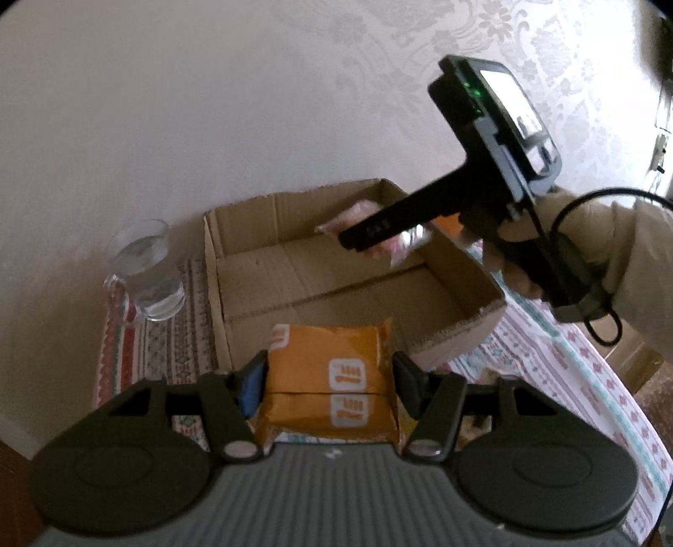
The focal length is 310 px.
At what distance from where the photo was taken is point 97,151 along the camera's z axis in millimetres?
261

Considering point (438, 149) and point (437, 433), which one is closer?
point (437, 433)

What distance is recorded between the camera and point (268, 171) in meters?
0.37

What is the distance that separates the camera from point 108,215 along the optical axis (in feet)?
1.03

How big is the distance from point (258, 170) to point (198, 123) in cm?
9.8

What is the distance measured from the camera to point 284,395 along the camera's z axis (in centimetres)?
11.9

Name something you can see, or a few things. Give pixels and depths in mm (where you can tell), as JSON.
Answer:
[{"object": "open cardboard box", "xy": [261, 269], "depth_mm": 380}, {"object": "orange snack packet", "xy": [330, 370], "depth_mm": 128}, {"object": "pastry packet", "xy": [404, 240]}, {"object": "striped tablecloth", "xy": [560, 362], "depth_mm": 280}]

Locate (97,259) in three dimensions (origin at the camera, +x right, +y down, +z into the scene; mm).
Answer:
(-319, -32, 338)

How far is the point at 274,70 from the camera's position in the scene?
28.9 cm

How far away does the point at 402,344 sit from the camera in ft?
0.97

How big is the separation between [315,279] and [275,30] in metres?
0.30

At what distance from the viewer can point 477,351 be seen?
0.986 feet

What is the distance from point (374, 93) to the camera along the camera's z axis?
34.6 cm

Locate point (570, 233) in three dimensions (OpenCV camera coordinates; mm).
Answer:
(135, -28, 137)

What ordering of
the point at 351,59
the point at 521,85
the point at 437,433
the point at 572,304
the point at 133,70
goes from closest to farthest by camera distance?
the point at 437,433
the point at 572,304
the point at 133,70
the point at 351,59
the point at 521,85

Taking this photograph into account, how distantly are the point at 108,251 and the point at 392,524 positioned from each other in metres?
0.35

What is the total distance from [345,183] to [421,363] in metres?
0.26

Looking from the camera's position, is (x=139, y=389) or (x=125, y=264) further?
(x=125, y=264)
